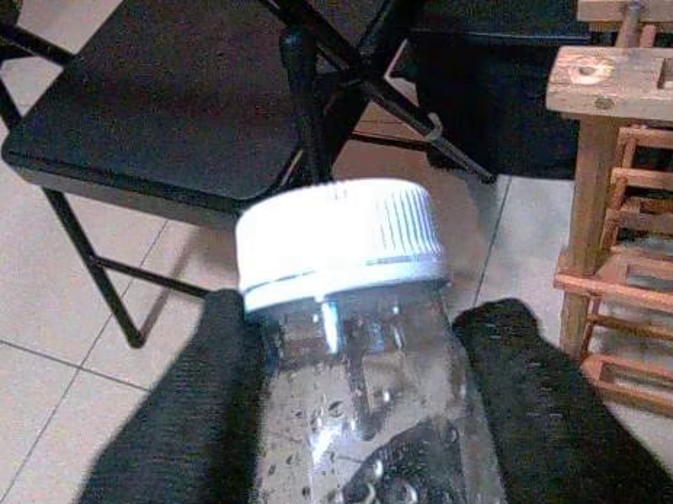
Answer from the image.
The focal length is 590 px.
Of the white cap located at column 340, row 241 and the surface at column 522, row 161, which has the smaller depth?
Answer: Looks like the white cap located at column 340, row 241.
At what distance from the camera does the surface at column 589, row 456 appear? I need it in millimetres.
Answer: Roughly 62mm from the viewpoint.
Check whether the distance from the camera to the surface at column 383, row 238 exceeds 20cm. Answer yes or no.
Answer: No.
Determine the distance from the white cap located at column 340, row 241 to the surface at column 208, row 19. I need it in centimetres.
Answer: About 62.2cm apart.
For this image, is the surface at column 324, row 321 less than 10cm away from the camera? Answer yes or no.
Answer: Yes.
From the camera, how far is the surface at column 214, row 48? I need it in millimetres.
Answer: I'd estimate 589mm.
